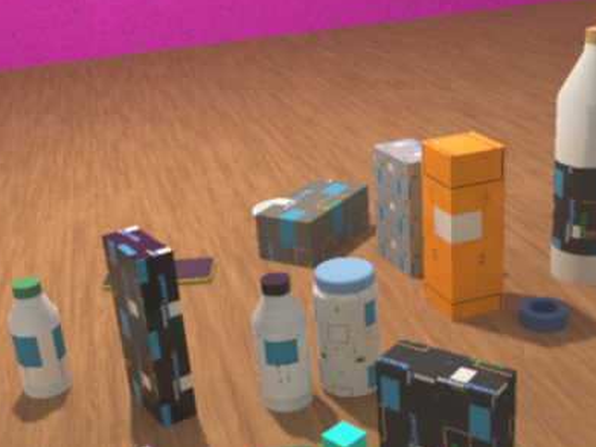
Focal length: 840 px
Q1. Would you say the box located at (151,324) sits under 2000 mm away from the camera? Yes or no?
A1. yes

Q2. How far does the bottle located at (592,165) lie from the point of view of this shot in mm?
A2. 1010 mm

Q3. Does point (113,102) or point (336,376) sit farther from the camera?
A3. point (113,102)

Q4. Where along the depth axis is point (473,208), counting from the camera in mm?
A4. 963 mm

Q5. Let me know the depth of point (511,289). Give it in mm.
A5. 1073 mm

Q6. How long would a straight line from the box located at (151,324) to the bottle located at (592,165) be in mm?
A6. 559 mm

